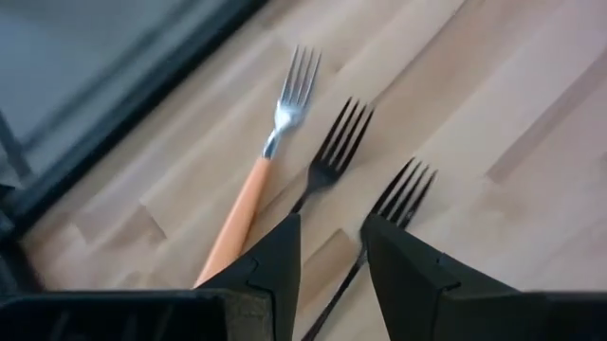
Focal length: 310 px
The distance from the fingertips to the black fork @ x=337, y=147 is five inches.
